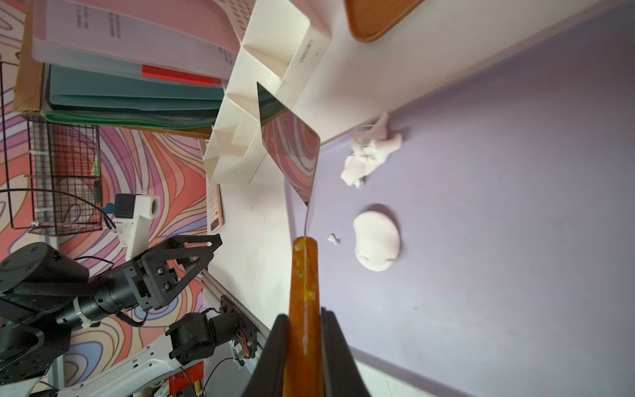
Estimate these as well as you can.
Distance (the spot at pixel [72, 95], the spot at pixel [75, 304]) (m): 0.265
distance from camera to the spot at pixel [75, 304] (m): 0.291
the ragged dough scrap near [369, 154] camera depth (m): 0.264
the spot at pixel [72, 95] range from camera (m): 0.307
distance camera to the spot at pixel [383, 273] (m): 0.264
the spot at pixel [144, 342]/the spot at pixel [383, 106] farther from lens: spot at pixel [144, 342]
